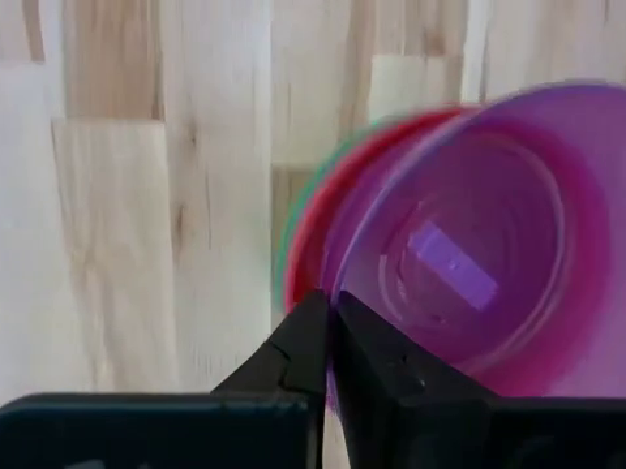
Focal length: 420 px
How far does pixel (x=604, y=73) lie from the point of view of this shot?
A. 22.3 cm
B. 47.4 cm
A
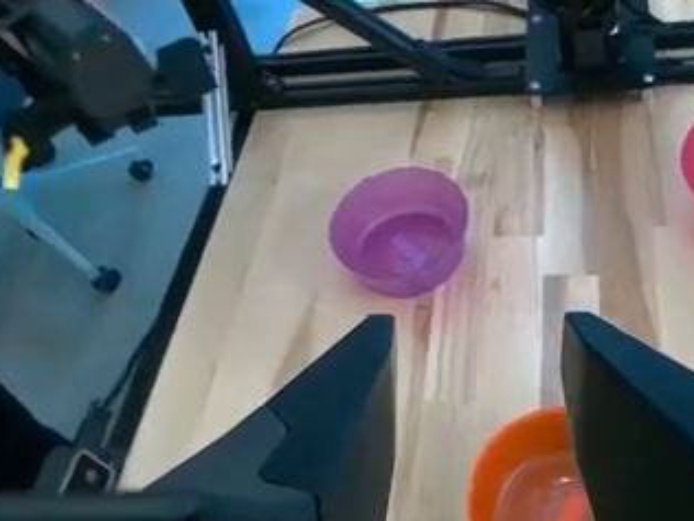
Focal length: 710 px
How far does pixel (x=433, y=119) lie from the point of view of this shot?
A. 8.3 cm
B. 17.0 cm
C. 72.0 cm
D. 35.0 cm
C
